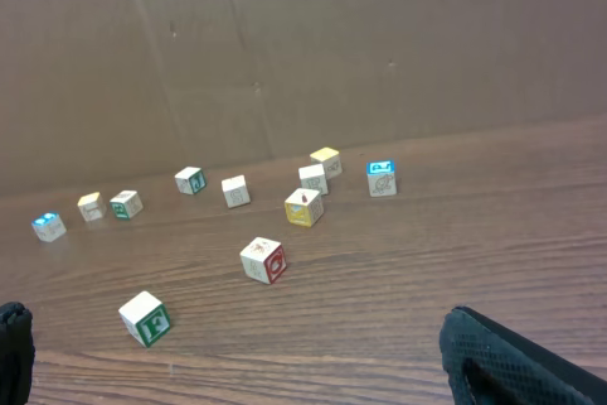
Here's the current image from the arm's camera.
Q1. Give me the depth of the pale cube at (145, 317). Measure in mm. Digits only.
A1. 348

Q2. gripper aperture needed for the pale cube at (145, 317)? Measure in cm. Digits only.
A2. 3.7

